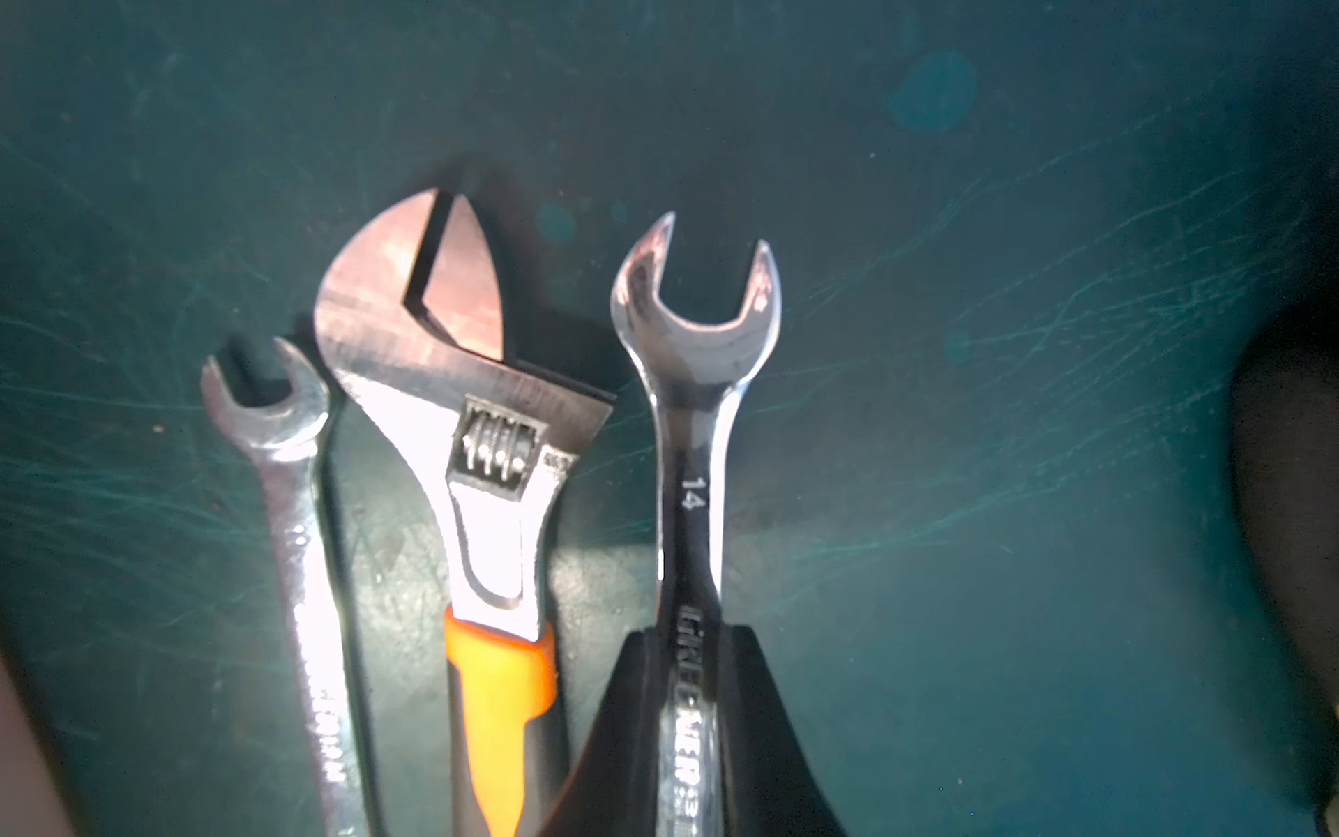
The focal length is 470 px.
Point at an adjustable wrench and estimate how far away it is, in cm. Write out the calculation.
Pixel: (490, 431)
Endpoints: (415, 194), (565, 735)
Span in the image = sqrt((565 - 415)^2 + (735 - 194)^2) = 561 px
True span ≈ 11.9 cm
Distance from the camera = focal length * true span / span in the image = 470 * 11.9 / 561 = 10.0 cm
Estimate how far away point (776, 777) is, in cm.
6.0
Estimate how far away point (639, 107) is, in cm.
9.6
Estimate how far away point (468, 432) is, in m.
0.093
